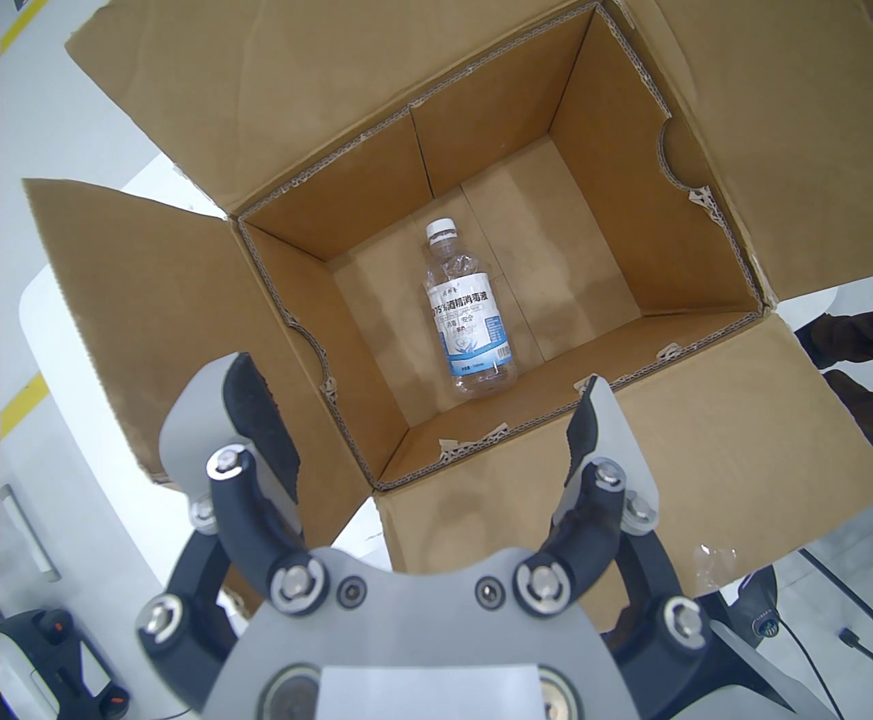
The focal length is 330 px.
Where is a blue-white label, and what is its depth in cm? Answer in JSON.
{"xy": [468, 321], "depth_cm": 30.9}
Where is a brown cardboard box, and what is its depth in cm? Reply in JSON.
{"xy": [646, 171], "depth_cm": 24.0}
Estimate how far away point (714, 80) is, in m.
0.18
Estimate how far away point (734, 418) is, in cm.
18.5
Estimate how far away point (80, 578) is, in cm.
123.5
